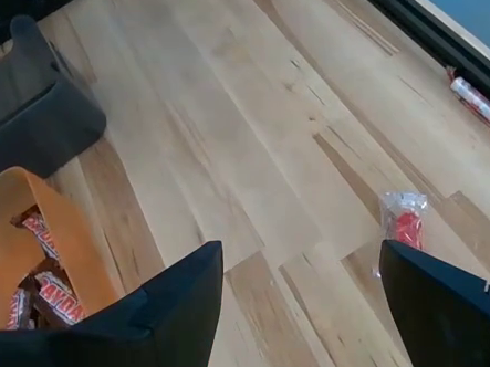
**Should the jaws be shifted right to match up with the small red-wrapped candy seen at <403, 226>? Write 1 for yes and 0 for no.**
1

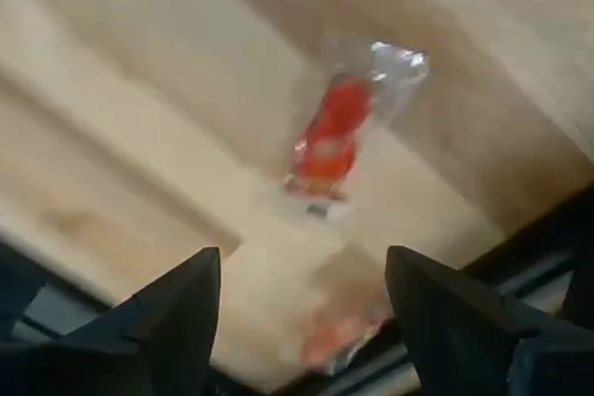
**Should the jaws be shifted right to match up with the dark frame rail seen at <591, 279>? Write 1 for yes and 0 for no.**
1

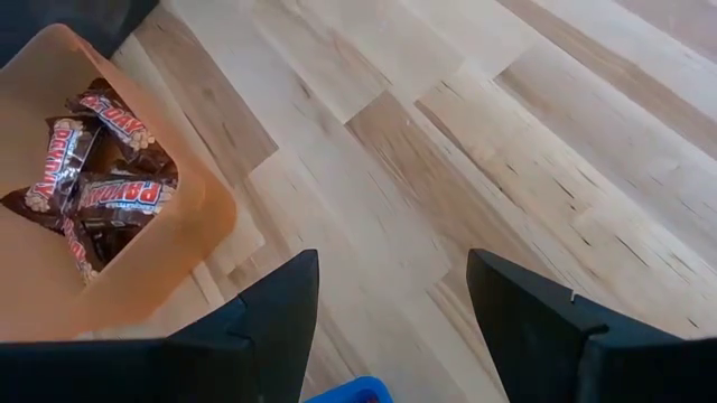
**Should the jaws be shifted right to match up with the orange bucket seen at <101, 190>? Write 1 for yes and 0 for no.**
0

